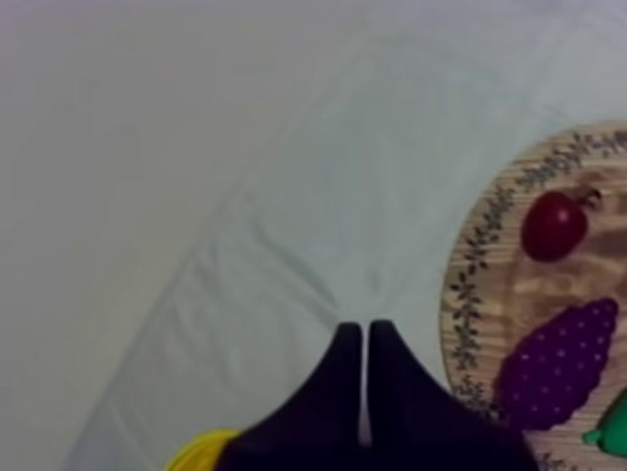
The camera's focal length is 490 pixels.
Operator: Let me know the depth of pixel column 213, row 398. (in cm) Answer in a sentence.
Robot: Pixel column 213, row 398 has a depth from the camera of 48.5 cm.
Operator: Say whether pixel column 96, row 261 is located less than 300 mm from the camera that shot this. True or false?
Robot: false
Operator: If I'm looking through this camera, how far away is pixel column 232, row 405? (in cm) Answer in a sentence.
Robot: In camera coordinates, pixel column 232, row 405 has a depth of 47.3 cm.
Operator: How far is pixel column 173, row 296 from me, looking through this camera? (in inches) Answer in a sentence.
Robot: From the viewpoint of this photo, pixel column 173, row 296 is 21.4 in away.
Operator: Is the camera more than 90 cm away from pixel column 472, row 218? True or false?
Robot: false
